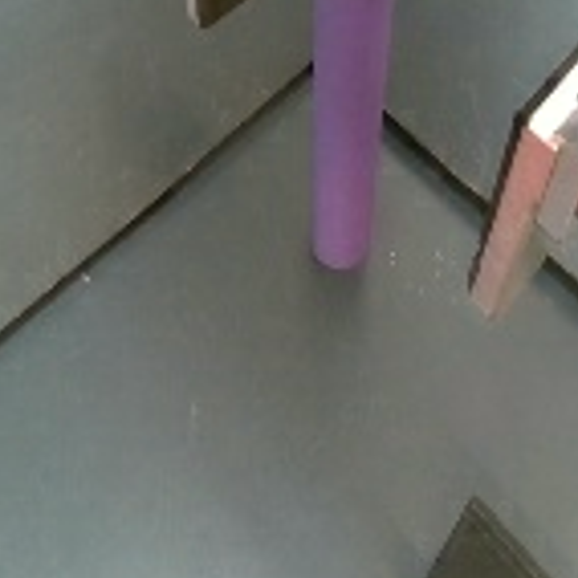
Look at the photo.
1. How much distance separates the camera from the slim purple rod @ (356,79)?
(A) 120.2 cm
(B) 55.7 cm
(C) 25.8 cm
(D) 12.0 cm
C
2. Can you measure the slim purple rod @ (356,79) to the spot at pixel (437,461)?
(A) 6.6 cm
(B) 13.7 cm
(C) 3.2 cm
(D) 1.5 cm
B
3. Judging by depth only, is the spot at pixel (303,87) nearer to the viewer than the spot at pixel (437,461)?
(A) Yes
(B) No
B
